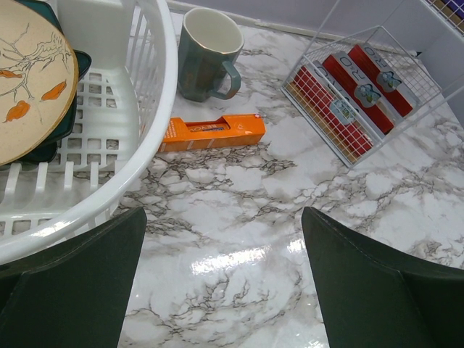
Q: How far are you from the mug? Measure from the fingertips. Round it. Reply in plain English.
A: Distance is 30 cm.
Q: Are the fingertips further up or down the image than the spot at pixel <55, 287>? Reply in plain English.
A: In the image, the fingertips appear further up.
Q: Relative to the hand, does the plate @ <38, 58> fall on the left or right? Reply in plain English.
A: Left, that's it.
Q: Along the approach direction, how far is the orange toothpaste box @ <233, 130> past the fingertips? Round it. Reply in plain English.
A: The orange toothpaste box @ <233, 130>: 23 cm.
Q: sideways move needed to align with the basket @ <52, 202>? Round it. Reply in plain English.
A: 19 cm left, approximately.
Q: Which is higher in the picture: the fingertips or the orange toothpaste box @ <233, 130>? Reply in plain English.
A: In the picture, the orange toothpaste box @ <233, 130> appears higher than the fingertips.
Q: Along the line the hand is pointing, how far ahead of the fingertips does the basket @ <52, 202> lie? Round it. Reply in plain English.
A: Approximately 9 cm.
